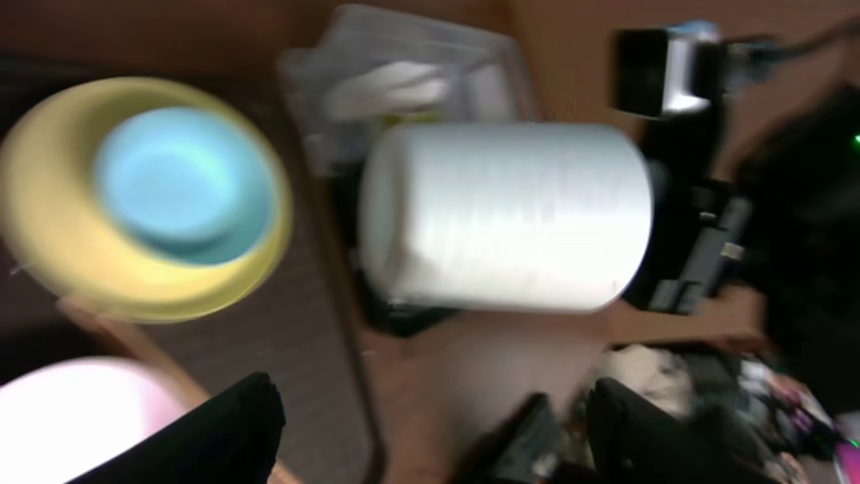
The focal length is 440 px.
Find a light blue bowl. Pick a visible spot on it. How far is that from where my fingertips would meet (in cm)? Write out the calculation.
Where the fingertips would meet: pixel (428, 397), depth ≈ 9.5 cm
Light blue bowl: pixel (183, 172), depth ≈ 34.7 cm
Forward = object depth − fingertip depth = 34.7 − 9.5 = 25.2 cm
Right of the fingertips ≈ -19.9 cm
Down from the fingertips ≈ -9.0 cm
Distance = √(forward² + right² + down²) = √(25.2² + (-19.9)² + (-9.0)²) = 33.3 cm
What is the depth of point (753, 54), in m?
0.203
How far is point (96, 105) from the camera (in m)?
0.309
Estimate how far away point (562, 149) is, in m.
0.148
